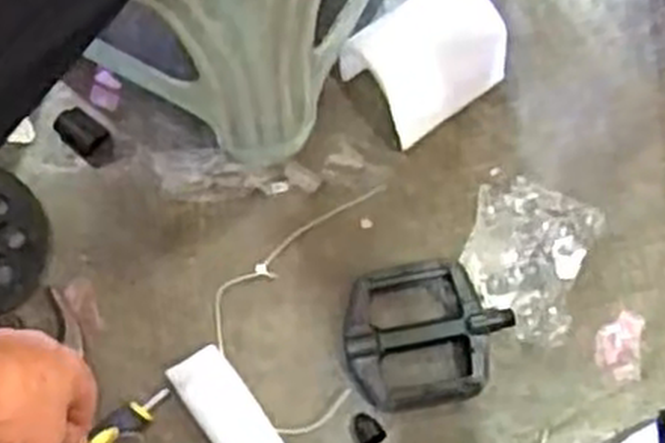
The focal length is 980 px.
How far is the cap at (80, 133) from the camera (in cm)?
73.3
